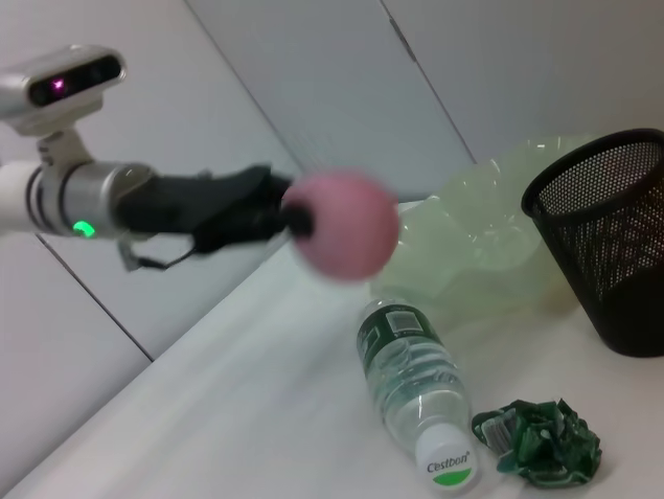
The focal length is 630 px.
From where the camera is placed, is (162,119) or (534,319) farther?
(162,119)

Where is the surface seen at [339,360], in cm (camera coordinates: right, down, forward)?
(0.7, 10.1, 57.6)

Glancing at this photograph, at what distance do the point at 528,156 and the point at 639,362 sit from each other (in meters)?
0.258

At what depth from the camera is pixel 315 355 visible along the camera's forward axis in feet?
2.009

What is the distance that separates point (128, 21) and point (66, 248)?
323 millimetres

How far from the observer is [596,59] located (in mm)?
484

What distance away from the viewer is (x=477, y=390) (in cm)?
42.8

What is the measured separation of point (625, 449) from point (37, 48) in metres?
0.813

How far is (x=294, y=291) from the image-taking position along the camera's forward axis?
0.793 metres

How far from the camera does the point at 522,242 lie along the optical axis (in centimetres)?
55.3

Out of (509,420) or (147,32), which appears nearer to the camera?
(509,420)

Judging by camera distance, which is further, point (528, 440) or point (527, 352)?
point (527, 352)

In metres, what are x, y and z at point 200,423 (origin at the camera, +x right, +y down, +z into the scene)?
(-0.132, 0.174, 0.639)

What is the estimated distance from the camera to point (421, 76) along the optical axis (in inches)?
25.21

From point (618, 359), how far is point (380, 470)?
165 millimetres

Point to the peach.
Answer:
(344, 224)

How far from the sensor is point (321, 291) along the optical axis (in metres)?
0.740

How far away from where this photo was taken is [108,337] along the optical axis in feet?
2.862
